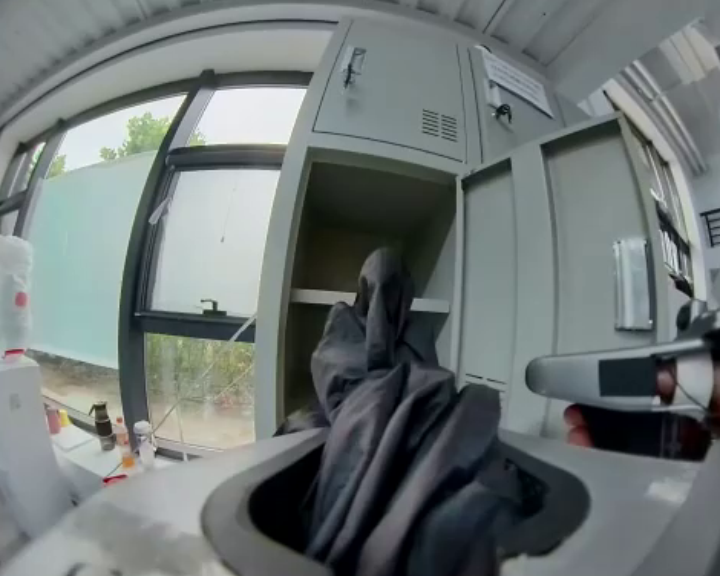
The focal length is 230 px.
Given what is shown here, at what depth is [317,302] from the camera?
34.3cm

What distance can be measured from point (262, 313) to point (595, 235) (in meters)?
0.389

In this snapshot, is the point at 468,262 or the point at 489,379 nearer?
the point at 489,379

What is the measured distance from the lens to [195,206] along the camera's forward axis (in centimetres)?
100.1

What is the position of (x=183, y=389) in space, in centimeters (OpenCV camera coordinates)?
(-89.8, 48.5, 96.5)

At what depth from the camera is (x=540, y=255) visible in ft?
0.695

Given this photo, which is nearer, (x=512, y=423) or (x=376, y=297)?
(x=376, y=297)

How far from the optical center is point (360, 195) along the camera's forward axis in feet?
1.508

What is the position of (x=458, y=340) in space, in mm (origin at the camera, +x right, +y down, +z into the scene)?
(139, 74, 301)

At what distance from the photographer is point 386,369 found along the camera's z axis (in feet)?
0.333

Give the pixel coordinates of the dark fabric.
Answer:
[388, 371]

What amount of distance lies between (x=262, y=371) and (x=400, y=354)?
226 mm

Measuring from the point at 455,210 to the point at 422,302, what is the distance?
166 mm

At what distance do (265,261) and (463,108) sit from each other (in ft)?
1.469

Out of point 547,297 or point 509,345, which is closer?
point 547,297

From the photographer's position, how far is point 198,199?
3.298ft

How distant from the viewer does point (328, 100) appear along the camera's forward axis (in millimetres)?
334

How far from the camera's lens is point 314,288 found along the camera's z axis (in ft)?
2.271
